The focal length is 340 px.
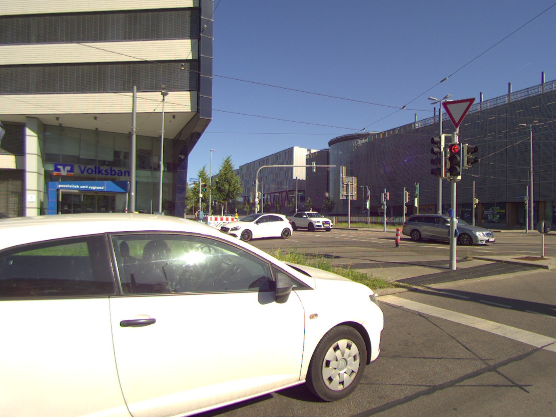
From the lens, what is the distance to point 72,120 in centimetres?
2880

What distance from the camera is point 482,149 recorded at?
64.5m

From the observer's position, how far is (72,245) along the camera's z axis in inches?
82.3

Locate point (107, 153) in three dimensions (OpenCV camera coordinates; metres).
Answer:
(-15.55, -4.79, 31.80)

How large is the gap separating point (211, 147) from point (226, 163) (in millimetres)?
5500

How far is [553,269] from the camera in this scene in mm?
8588

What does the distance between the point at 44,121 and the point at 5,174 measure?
5340 millimetres

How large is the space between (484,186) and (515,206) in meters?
6.27

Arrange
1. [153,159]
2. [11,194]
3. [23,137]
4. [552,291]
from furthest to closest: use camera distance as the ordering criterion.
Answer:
[153,159] → [11,194] → [23,137] → [552,291]

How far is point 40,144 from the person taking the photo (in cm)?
2937

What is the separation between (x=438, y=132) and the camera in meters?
8.99

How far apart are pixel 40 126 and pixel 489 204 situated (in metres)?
69.5

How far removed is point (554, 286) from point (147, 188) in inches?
1448

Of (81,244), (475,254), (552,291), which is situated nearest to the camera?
(81,244)

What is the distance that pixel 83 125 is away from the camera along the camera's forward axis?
3063cm

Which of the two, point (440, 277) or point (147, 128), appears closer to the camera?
point (440, 277)

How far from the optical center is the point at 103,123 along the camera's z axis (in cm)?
2962

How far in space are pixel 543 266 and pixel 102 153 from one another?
32.9 meters

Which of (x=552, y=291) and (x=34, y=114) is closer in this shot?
(x=552, y=291)

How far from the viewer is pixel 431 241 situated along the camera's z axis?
17.2 meters

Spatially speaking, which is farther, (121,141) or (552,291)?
(121,141)

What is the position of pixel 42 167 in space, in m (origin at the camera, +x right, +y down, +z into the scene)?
(-19.92, -3.34, 29.58)

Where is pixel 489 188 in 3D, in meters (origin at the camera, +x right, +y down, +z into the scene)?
(40.05, -3.66, 63.61)
